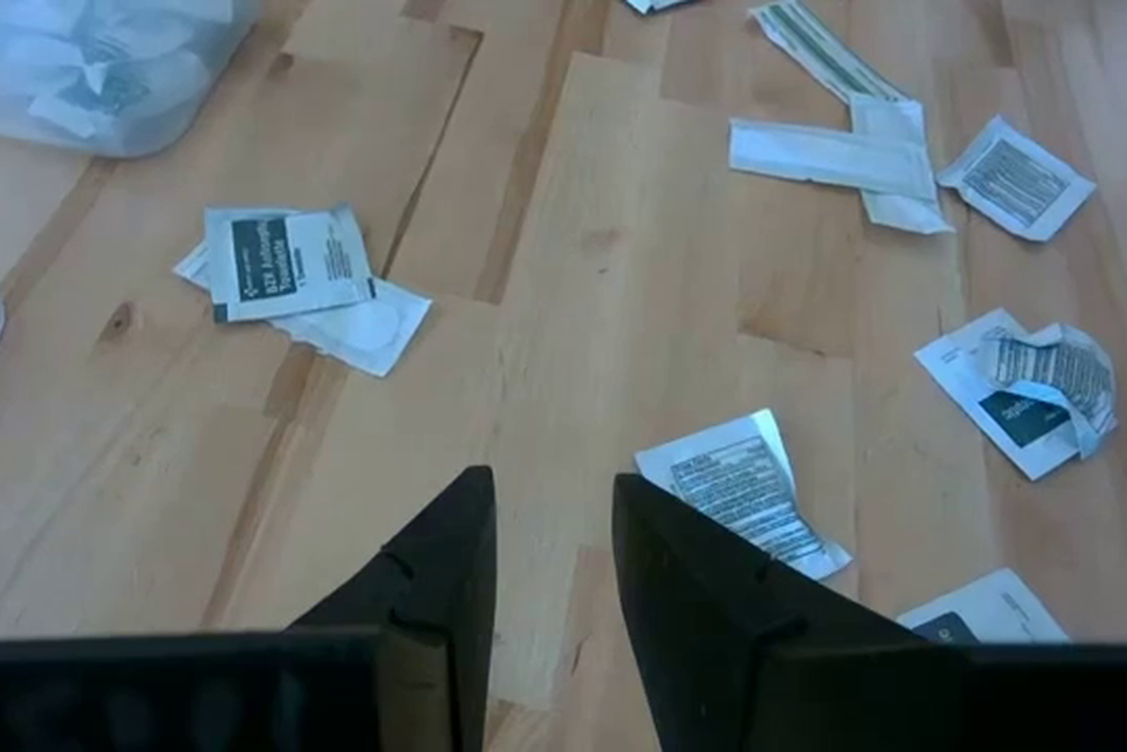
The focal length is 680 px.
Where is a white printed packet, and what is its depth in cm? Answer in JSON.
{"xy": [1021, 186], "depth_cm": 29.6}
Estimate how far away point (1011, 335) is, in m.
0.250
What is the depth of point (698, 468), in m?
0.221
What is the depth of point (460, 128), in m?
0.292
